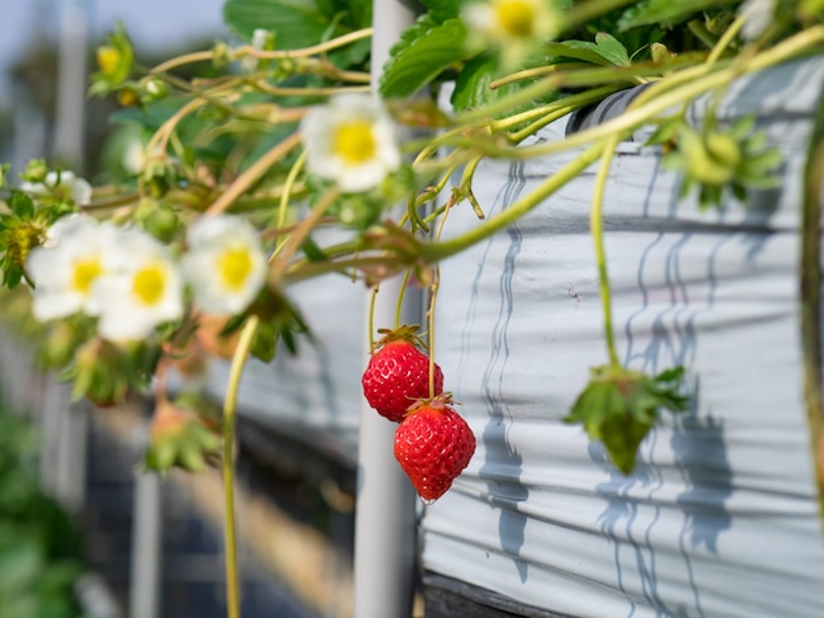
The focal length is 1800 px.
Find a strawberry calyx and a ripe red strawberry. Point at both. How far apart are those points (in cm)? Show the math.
Strawberry calyx: pixel (402, 335), depth ~ 68.2 cm
Ripe red strawberry: pixel (433, 447), depth ~ 63.6 cm
Offset in the image plane ~ 4.0 cm
Depth offset = 68.2 - 63.6 = 4.6 cm
Straight-line distance = sqrt(offset in the image plane**2 + depth offset**2) = sqrt(4.0**2 + 4.6**2) = 6.1 cm
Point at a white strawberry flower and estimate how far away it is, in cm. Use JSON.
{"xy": [137, 288], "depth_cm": 47.9}
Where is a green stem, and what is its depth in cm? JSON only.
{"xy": [600, 245], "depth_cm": 51.1}
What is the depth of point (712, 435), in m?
0.55
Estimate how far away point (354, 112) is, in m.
0.47
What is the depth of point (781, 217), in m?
0.51
